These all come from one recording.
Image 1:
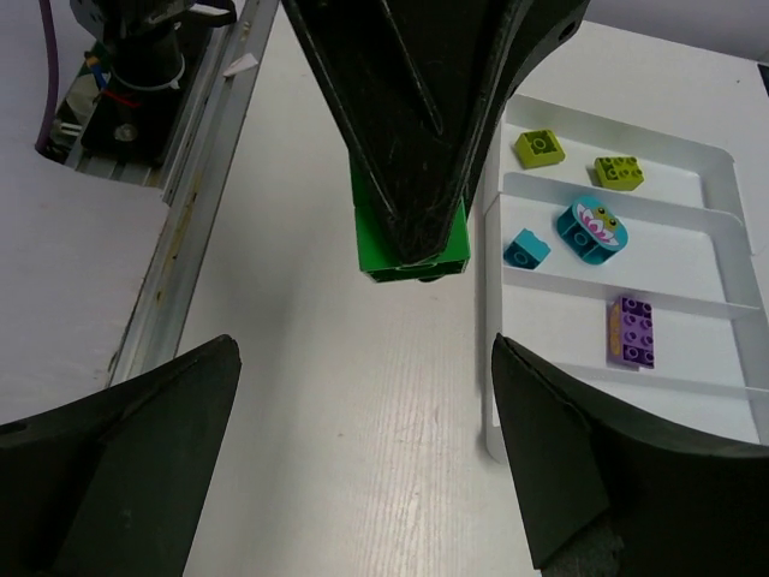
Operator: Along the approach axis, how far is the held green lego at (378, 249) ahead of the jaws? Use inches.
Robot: 0.6 inches.
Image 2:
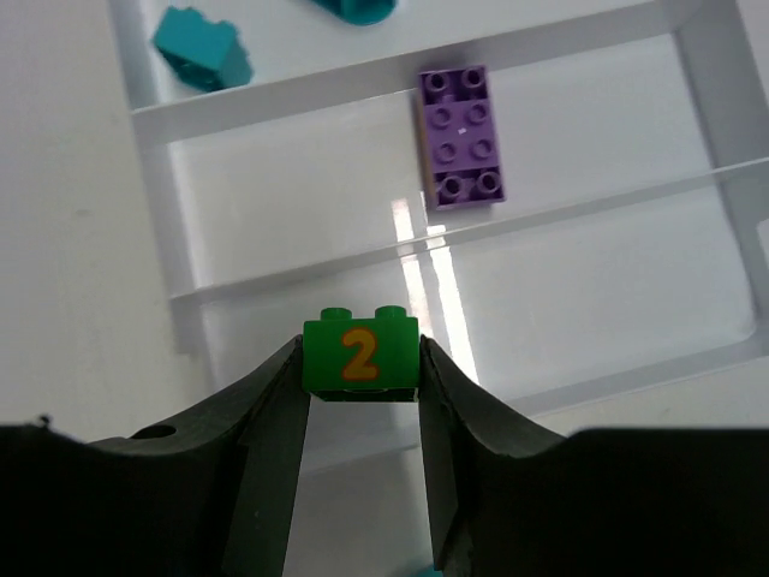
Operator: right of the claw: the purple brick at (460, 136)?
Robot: Yep.
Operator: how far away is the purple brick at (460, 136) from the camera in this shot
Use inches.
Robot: 8.2 inches.
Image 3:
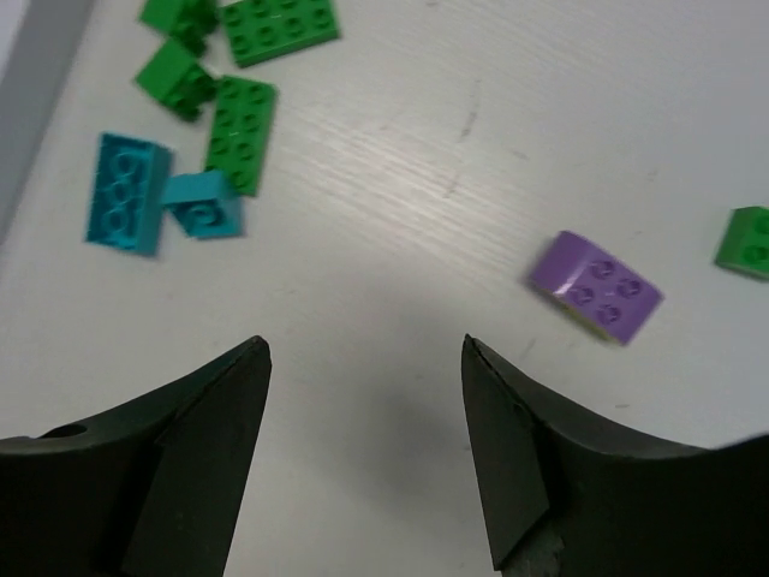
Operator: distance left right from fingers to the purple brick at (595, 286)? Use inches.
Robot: 4.3 inches right.
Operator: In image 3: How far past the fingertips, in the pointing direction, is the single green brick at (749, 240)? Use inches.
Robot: 3.7 inches.
